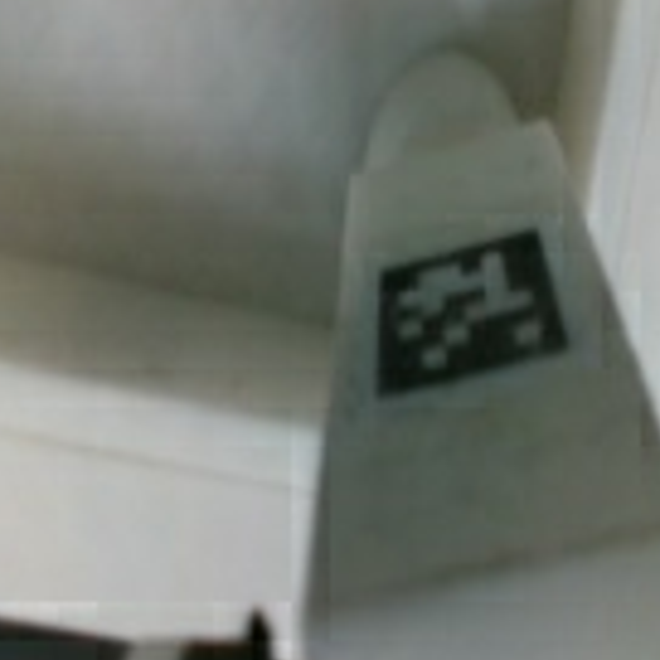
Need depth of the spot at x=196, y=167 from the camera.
The camera is 0.152 m from the spot at x=196, y=167.
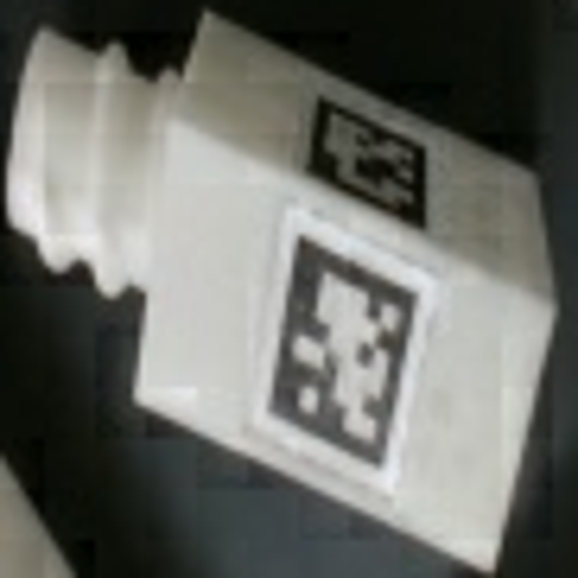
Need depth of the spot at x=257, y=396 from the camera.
The camera is 0.164 m from the spot at x=257, y=396.
